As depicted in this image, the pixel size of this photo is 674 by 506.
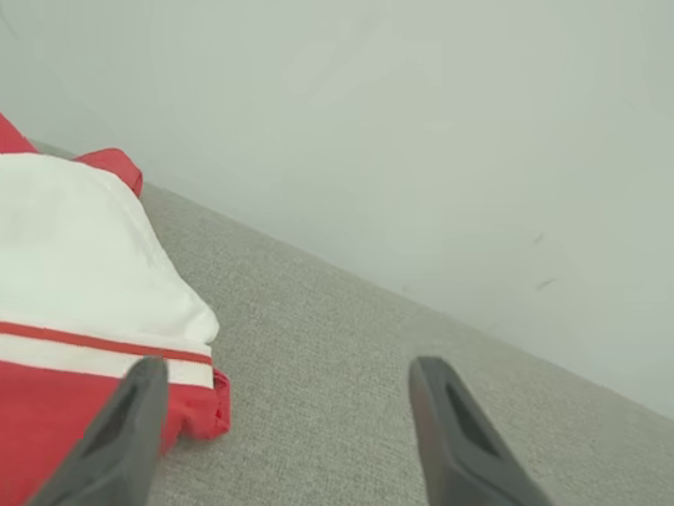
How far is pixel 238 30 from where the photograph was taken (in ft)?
1.735

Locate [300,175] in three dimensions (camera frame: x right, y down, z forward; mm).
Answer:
(-36, -72, 576)

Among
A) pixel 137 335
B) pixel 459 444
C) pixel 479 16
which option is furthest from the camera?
pixel 479 16

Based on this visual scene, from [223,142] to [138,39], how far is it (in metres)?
0.114

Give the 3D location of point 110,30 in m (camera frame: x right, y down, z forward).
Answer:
(-0.200, -0.195, 0.535)

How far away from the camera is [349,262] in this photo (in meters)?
0.608

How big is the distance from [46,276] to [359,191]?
16.25 inches

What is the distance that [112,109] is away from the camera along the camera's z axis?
1.845 feet

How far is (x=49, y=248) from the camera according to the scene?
0.626 ft

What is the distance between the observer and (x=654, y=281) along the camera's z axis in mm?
593

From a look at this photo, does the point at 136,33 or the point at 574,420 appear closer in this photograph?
the point at 574,420

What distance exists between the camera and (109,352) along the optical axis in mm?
191

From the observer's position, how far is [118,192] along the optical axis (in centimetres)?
22.3

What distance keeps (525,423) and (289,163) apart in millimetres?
332

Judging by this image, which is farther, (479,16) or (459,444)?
(479,16)

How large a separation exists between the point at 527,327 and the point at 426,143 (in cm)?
21.3

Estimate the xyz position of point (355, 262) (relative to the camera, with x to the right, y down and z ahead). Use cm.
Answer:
(1.6, 1.0, 60.6)

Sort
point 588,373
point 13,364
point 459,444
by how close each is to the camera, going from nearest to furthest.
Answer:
1. point 459,444
2. point 13,364
3. point 588,373

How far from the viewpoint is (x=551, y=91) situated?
0.533 meters

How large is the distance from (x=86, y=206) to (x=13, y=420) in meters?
0.078

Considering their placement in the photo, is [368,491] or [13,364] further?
[368,491]

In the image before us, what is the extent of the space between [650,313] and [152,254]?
535mm

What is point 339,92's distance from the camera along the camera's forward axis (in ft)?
1.784
